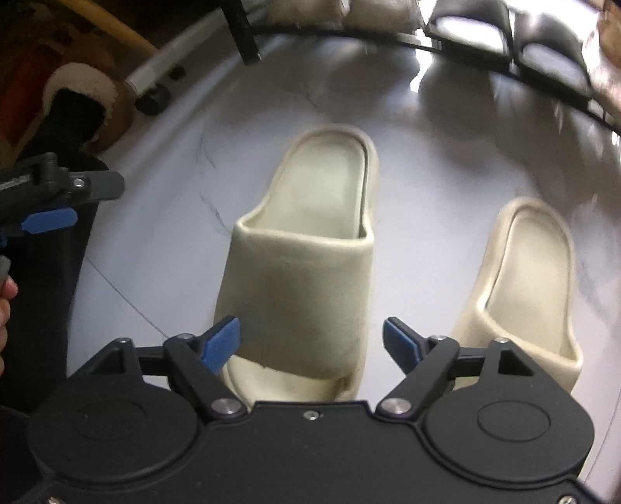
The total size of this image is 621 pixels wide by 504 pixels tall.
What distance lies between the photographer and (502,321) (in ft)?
0.59

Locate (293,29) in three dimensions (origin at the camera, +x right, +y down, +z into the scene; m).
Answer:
(-0.025, -0.279, 0.272)

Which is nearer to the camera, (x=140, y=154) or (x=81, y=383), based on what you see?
(x=81, y=383)

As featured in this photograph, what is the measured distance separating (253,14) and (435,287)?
0.43 meters

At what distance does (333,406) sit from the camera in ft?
0.19

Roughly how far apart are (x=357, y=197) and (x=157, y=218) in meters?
0.20

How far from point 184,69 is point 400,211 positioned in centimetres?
42.8

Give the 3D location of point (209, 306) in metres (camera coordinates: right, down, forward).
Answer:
(-0.085, 0.039, 0.223)

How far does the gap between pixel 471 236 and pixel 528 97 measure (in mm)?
245

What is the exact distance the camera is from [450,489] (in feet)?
0.11

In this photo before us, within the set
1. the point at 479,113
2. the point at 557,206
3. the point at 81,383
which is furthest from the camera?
the point at 479,113

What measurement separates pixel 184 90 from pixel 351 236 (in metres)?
0.34

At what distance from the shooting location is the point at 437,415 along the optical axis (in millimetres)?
52

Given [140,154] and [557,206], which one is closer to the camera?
[557,206]

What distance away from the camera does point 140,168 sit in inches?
11.83

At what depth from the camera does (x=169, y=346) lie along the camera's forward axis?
0.08 metres

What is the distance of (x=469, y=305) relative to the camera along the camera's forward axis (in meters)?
0.19

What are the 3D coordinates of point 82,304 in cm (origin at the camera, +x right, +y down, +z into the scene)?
(-26.0, 5.1, 24.7)

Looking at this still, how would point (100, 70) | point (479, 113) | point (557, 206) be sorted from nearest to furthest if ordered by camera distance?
point (557, 206) → point (479, 113) → point (100, 70)

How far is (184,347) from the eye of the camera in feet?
0.28

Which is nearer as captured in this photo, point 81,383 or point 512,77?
point 81,383

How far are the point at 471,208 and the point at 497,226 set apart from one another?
2.7 cm

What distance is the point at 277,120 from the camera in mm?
285
